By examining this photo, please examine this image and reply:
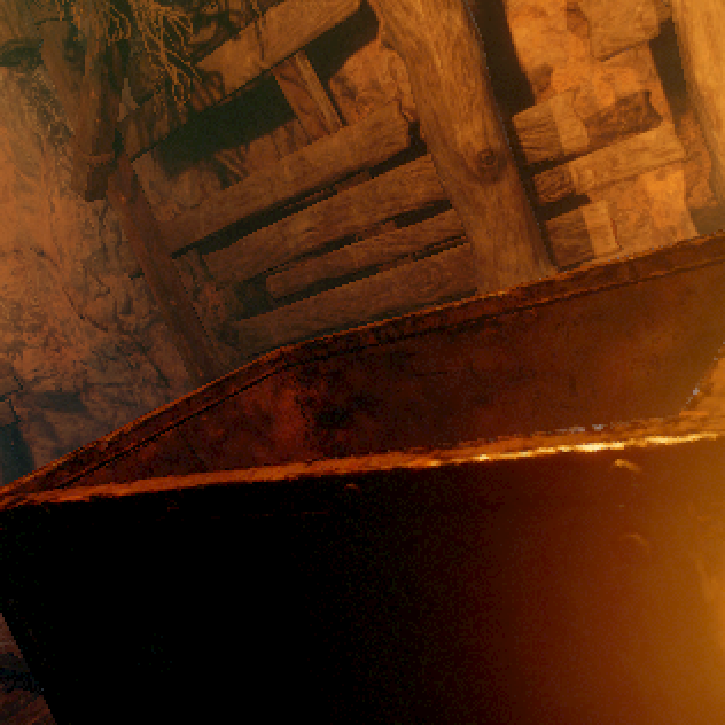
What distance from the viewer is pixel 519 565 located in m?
0.71

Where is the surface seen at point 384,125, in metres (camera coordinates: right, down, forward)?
(0.11, -1.21, 3.79)

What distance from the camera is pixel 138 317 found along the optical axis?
622cm

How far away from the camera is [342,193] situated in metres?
4.10

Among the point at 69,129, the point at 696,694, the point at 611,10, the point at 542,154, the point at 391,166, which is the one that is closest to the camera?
the point at 696,694

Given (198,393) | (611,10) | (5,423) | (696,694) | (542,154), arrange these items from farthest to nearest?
(5,423), (542,154), (611,10), (198,393), (696,694)

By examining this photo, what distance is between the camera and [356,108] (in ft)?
13.6

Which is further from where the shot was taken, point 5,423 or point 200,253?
point 5,423

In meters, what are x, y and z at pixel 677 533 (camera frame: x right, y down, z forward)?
(0.26, 0.14, 0.61)

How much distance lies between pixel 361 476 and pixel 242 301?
475 centimetres

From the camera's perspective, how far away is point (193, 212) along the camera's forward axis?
15.8 feet

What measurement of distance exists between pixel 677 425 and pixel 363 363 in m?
1.45

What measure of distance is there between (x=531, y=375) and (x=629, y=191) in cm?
231

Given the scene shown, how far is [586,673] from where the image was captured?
71 centimetres

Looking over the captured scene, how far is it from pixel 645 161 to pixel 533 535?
2856mm

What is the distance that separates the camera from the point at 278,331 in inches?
188

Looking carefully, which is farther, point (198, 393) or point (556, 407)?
point (198, 393)

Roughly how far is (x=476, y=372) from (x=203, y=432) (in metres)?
0.73

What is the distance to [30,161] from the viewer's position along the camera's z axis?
6618 mm

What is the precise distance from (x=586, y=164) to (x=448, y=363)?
185cm

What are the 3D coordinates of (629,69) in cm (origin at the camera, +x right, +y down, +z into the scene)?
(125, -136, 346)

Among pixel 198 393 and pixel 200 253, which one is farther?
pixel 200 253

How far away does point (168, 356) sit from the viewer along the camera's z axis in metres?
6.25
